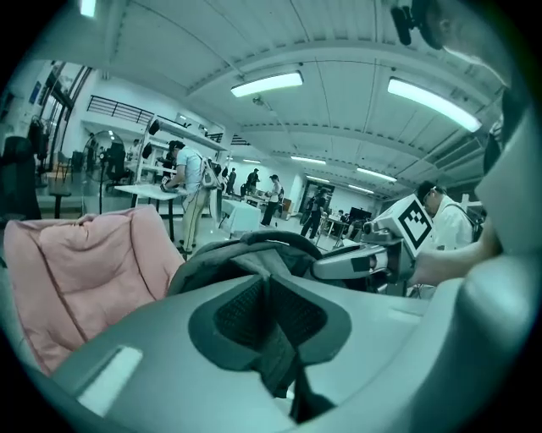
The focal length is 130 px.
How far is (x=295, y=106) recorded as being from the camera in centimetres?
210.6

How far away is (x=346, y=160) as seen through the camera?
12.253 feet

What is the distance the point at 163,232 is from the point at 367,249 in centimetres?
68.3

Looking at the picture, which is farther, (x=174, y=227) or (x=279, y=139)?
(x=279, y=139)

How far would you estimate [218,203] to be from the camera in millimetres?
1535

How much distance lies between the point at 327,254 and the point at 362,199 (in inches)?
228.83

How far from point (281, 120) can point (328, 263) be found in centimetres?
348.7

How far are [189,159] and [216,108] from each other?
275.0 centimetres

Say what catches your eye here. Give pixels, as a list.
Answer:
- backpack [275, 359]

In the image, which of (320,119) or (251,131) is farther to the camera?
(251,131)

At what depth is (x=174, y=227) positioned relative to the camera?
2063 mm

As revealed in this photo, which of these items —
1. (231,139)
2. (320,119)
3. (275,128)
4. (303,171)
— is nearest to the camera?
(320,119)

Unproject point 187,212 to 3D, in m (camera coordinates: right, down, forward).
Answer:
(-0.957, -0.001, 1.389)

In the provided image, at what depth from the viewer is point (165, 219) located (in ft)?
7.223

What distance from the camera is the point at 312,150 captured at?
158.11 inches

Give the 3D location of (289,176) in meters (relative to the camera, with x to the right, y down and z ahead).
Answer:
(0.847, -1.414, 4.762)

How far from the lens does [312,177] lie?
504.3 centimetres

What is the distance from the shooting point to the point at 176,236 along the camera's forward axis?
71.69 inches
